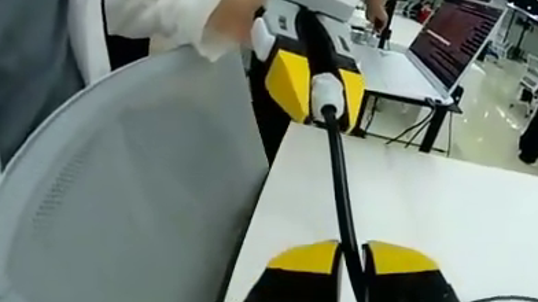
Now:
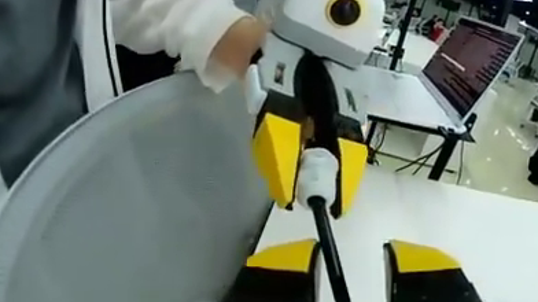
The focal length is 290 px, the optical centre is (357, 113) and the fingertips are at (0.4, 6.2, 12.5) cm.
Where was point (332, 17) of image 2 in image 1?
out of view
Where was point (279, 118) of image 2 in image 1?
[289, 53]
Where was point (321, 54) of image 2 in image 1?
[315, 9]
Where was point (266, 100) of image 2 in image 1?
[276, 42]
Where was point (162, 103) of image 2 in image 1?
[160, 76]
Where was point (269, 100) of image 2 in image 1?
[278, 42]
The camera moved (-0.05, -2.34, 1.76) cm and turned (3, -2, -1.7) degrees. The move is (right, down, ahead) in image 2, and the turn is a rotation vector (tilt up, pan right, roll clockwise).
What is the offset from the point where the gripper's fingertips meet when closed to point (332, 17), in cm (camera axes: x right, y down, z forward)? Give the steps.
In image 1: out of view, so can't triangulate
Depth by eye ≈ 20.0 cm
Right of the camera ≈ -1.7 cm
Down from the camera ≈ -6.9 cm
Offset = (right, down, depth) − fingertips = (-1.7, -6.9, 20.0) − (0.4, 6.2, 12.5) = (-2.1, -13.1, 7.5) cm
Between the fingers? no
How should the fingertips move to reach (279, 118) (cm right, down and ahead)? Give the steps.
In image 1: (289, 53)
Lens distortion: too large to triangulate
Depth by eye ≈ 15.3 cm
Right of the camera = (x − centre x) × depth ÷ focal length = (279 − 357) × 15.3 ÷ 290 = -4.1 cm
Down from the camera = (y − centre y) × depth ÷ focal length = (118 − 113) × 15.3 ÷ 290 = 0.3 cm
Offset = (right, down, depth) − fingertips = (-4.1, 0.3, 15.3) − (0.4, 6.2, 12.5) = (-4.5, -5.9, 2.8) cm
Between the fingers? no
